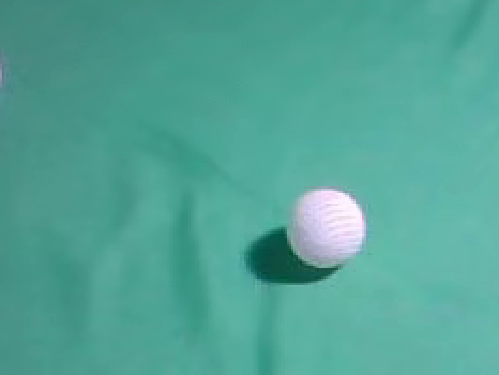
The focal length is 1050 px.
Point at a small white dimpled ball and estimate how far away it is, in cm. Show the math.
Position in the image: (326, 230)
Edges: (288, 228), (365, 228)
Apparent size = 365 - 288 = 77 px
Real size ≈ 3.9 cm
Distance from the camera = focal length × real size / apparent size = 1050 × 3.9 / 77 = 53.2 cm
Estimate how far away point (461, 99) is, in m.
0.621
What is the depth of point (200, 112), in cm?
63.8
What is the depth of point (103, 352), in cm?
53.6
